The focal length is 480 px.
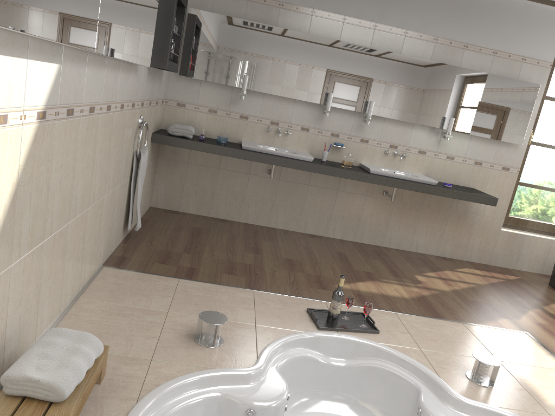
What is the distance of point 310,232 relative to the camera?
4.95 metres

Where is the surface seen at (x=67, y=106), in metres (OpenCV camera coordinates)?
(-0.88, -0.42, 2.01)

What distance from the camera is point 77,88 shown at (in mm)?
2087

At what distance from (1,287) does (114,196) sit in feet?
4.99

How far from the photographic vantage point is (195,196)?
4.78 m

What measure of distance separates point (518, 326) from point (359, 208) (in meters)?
1.88

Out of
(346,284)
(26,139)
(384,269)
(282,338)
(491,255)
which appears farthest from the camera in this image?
(491,255)

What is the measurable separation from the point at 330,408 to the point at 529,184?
370 cm

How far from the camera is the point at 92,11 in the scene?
1.86 m

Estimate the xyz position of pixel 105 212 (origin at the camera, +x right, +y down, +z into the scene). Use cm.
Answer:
(-107, 3, 298)

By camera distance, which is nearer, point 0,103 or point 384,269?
point 0,103

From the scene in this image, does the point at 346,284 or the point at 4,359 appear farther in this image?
the point at 346,284

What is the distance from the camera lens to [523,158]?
509cm

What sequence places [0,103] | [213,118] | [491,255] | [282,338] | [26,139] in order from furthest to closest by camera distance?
[491,255] → [213,118] → [282,338] → [26,139] → [0,103]

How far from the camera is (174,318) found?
263cm

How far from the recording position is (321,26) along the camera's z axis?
14.7 ft

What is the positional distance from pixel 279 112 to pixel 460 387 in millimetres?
2977

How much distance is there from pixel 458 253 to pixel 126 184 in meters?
3.50

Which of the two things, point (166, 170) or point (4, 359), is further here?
point (166, 170)

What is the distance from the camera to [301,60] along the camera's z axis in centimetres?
447

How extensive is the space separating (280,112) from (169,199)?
4.56 ft

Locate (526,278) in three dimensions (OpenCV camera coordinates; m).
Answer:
(2.55, 0.72, 4.92)

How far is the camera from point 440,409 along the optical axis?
2373mm
